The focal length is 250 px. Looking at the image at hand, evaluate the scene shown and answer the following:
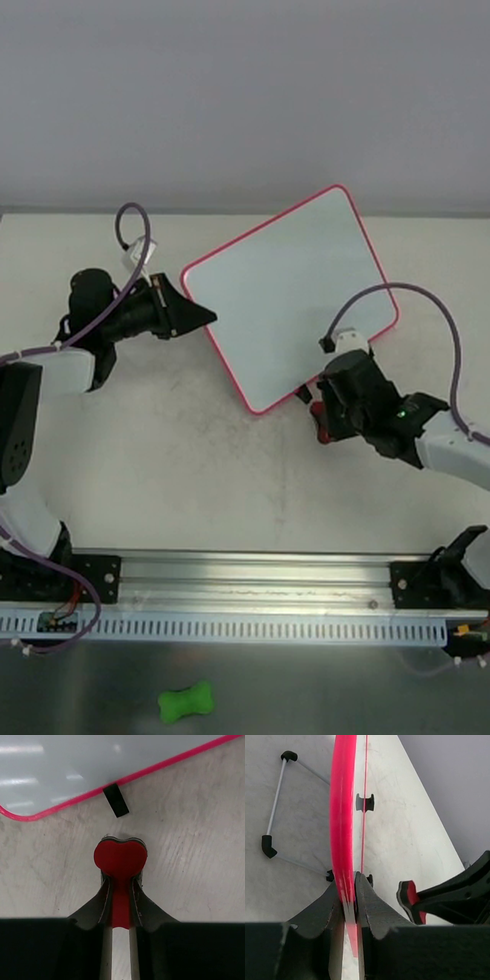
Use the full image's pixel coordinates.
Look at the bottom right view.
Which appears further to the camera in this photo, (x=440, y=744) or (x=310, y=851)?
(x=440, y=744)

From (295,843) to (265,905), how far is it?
87 mm

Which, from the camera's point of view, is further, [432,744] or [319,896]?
[432,744]

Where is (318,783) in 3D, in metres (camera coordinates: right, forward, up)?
(-0.074, 0.368, 0.111)

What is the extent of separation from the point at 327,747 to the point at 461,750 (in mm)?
434

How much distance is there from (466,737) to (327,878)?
576 mm

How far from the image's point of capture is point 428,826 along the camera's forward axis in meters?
0.67

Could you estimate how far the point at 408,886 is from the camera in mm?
357

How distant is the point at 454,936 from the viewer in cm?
3.5

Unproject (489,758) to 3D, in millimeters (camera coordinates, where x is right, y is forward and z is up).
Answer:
(323, 668, 262)

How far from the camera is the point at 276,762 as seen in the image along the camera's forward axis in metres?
0.32

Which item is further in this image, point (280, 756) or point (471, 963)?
point (280, 756)

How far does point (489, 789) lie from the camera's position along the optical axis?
706 millimetres

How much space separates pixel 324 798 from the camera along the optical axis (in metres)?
0.37

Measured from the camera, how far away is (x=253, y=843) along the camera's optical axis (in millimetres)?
260

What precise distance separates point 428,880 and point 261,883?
40.5 centimetres

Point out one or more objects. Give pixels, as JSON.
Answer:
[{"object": "wire stand", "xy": [275, 803]}]

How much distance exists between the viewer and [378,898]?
10.4 cm
